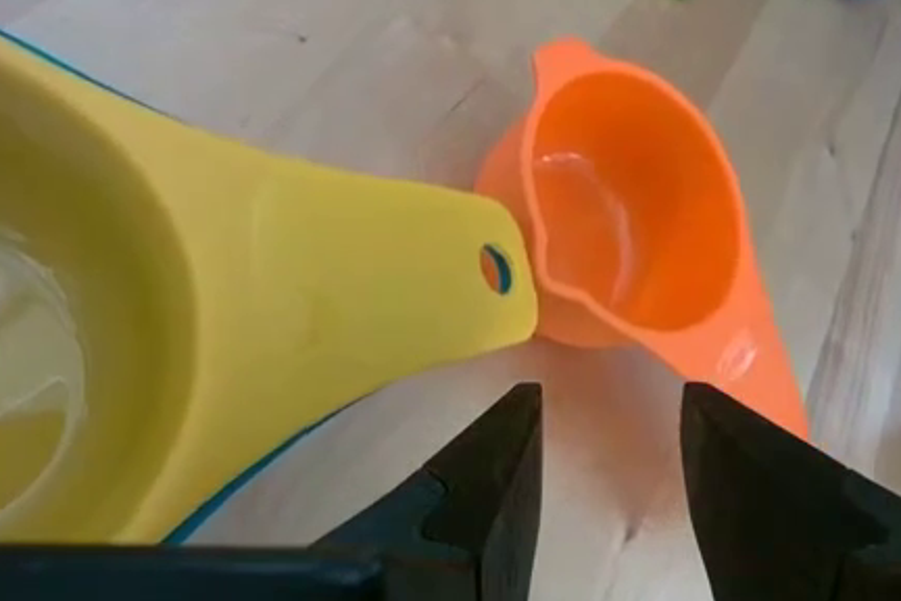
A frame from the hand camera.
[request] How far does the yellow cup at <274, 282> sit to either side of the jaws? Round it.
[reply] Left by 5 cm
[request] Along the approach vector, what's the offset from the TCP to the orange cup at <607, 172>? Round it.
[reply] ~10 cm
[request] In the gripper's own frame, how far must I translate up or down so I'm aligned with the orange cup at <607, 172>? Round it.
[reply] Up by 2 cm
